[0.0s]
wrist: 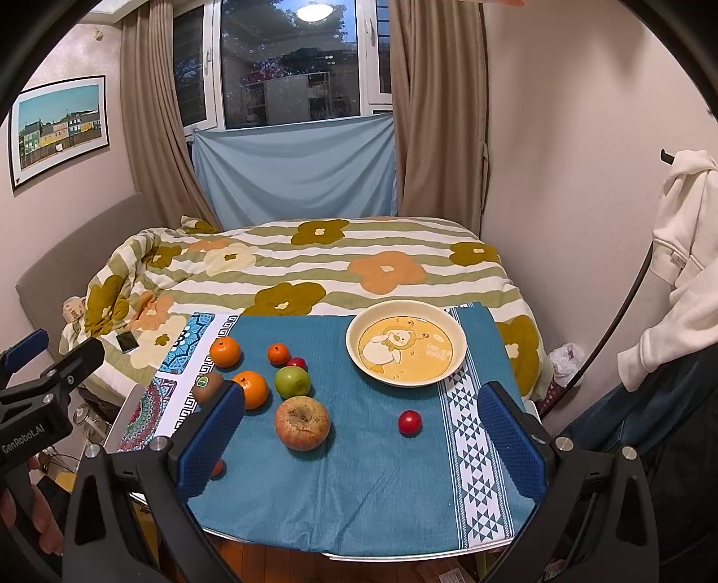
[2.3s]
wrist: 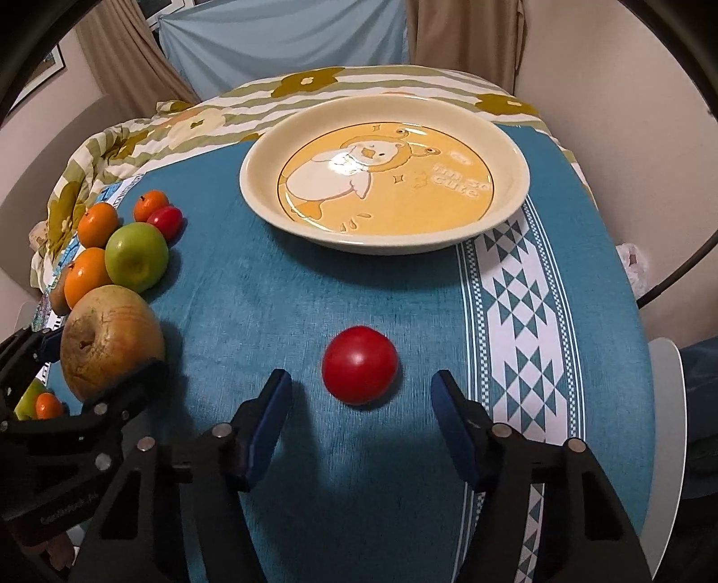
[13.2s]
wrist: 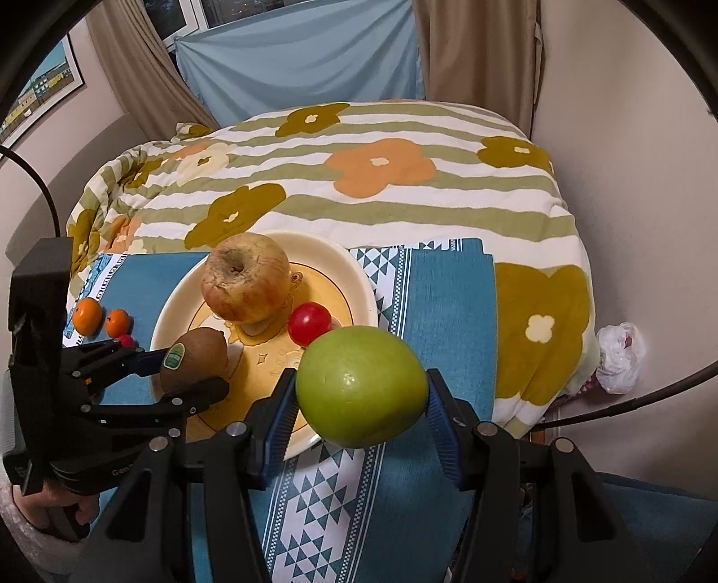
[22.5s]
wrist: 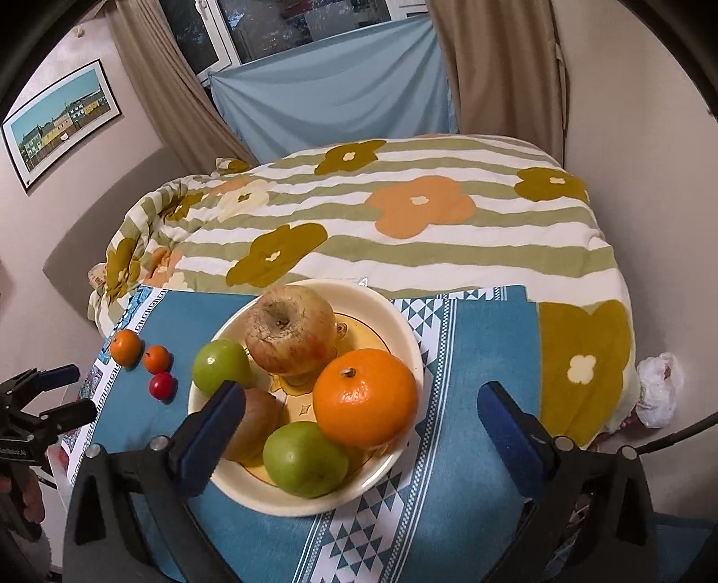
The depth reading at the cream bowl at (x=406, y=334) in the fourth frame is 0.193 m.
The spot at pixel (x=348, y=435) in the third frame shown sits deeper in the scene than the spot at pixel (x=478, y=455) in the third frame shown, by 0.026 m.
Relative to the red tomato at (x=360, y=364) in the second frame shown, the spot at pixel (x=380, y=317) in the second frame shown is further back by 0.034 m.
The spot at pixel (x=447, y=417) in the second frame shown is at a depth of 0.094 m.
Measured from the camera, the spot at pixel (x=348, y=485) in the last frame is 0.141 m away.
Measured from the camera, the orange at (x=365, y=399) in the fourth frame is 0.131 m away.
